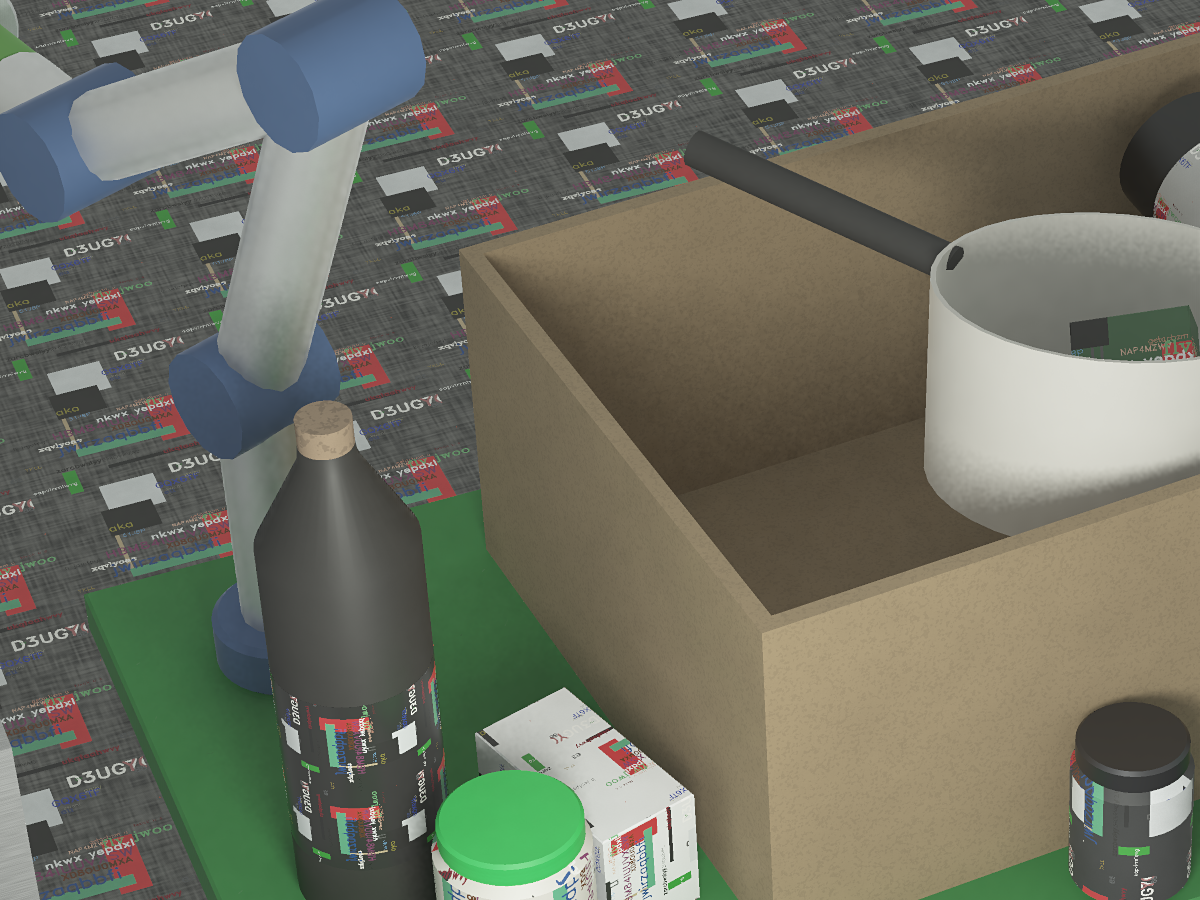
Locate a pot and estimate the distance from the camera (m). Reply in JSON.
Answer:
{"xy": [1009, 397], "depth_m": 2.179}

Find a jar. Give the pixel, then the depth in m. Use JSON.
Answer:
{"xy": [513, 841], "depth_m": 2.116}

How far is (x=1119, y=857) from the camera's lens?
85.86 inches

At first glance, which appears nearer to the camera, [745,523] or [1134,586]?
[1134,586]

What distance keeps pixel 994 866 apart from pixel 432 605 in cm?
40.8

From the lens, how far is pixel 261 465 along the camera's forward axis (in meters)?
2.312

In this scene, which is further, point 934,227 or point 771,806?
point 934,227

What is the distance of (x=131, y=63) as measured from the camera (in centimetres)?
481.9

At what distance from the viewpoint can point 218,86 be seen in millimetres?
2125

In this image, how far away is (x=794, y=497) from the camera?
2516mm

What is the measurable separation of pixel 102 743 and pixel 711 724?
1720mm

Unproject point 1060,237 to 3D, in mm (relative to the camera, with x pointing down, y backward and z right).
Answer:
(-121, -2325, 262)

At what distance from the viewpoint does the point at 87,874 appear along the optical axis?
3.673 metres

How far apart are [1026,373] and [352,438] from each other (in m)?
0.364

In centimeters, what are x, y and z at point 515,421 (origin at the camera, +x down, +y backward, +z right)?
(-1.6, -236.0, -4.9)

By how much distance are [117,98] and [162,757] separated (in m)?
0.400

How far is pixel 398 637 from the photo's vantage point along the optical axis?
212.7 cm

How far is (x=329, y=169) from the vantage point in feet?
6.973
